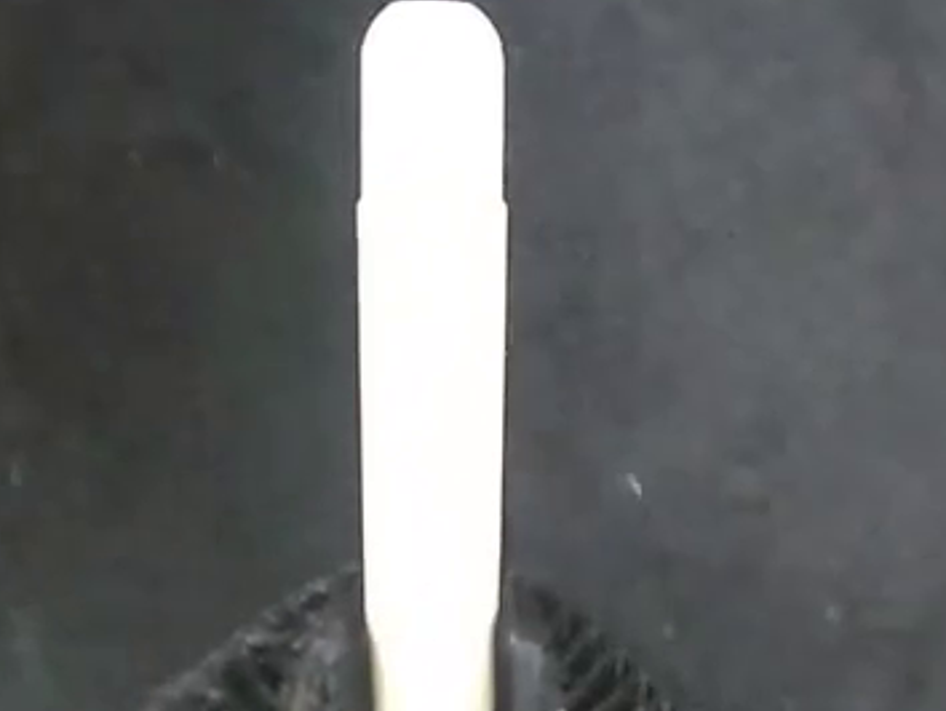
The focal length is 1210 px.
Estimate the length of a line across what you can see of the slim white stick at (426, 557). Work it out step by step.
Physical size ≈ 1.4 cm
Endpoints: (364, 557), (498, 557)
Size in pixels = 498 − 364 = 134 px
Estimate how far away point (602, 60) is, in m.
0.125
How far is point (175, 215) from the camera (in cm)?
12.9
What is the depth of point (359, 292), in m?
0.120
